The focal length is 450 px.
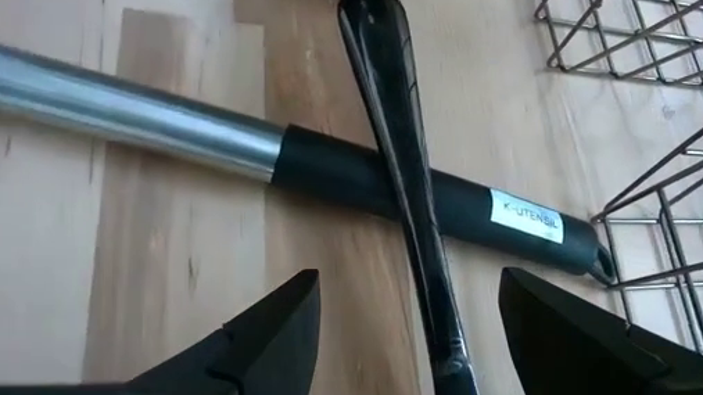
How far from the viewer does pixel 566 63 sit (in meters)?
0.176

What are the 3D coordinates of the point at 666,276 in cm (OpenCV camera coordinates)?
(10.1, 2.5, 13.7)

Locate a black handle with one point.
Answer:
(411, 167)

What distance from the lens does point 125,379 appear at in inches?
4.03

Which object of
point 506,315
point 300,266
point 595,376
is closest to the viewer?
point 595,376

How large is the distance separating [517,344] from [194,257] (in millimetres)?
80

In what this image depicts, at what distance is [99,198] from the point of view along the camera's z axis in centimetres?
11.3

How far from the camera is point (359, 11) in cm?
11.6

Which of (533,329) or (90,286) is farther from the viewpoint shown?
(90,286)

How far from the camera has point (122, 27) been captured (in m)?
0.128

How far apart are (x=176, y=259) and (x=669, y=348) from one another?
10.4cm

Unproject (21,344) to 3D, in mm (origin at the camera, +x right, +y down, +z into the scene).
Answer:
(-72, 32, 99)

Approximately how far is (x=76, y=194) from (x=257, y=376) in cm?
7.7

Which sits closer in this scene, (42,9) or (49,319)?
(49,319)

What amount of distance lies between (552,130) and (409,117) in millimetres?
76

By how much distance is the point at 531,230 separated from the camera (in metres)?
0.126

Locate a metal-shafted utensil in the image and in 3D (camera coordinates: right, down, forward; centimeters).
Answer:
(200, 133), at (-3.6, -1.5, 10.8)

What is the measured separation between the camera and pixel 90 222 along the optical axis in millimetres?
110

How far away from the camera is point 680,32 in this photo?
20.1 centimetres
